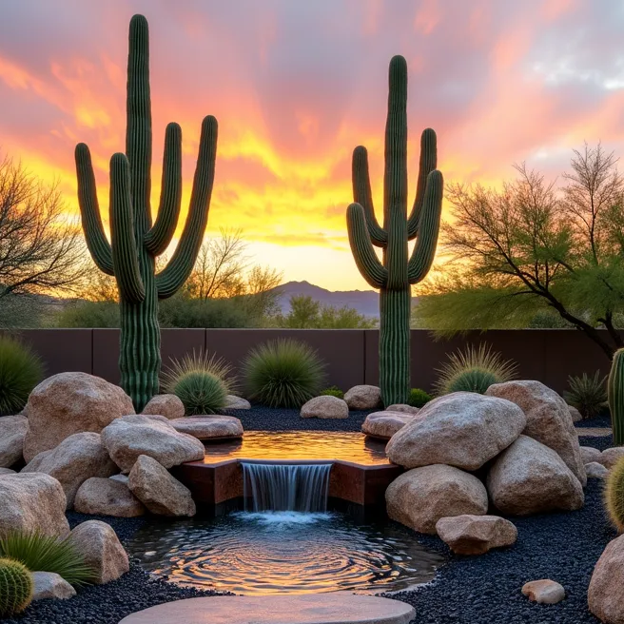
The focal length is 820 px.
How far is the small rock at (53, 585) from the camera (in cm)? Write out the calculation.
Edge pixels: (32, 593), (76, 592)
Real size ≈ 27.8 cm
Apparent size = √((76 - 32)² + (593 - 592)²) = 44 px
Depth = focal length × real size / apparent size = 820 × 27.8 / 44 = 518.1 cm
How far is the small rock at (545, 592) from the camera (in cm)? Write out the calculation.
Edge pixels: (521, 592), (565, 592)
Real size ≈ 29.1 cm
Apparent size = 565 - 521 = 44 px
Depth = focal length × real size / apparent size = 820 × 29.1 / 44 = 542.3 cm
